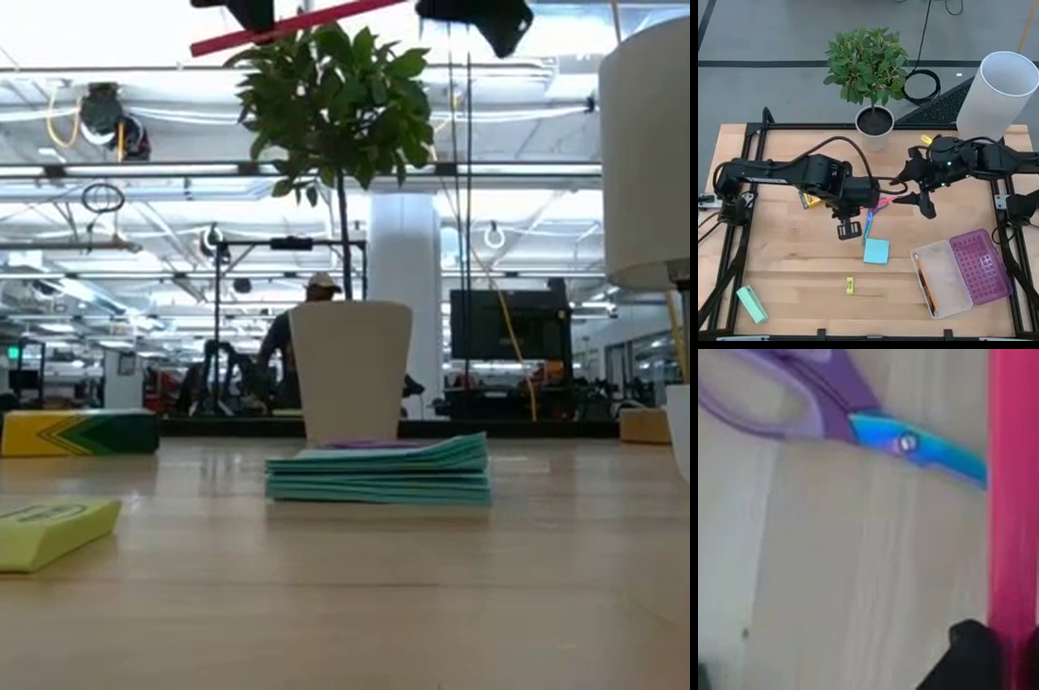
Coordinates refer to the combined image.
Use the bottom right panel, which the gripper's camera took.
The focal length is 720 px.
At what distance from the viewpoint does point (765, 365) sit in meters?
0.343

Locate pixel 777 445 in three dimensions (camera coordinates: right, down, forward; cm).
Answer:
(-4.2, -3.4, 34.8)

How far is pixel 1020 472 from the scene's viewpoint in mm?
92

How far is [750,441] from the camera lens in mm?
350

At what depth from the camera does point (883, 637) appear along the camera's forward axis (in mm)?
347

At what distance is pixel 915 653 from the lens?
345 millimetres

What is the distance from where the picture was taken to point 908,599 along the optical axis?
1.129 ft

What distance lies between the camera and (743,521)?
0.353 m

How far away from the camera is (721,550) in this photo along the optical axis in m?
0.355

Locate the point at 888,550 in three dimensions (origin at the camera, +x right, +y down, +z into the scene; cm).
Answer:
(1.0, 1.5, 34.4)

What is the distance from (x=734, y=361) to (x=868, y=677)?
16.3 centimetres
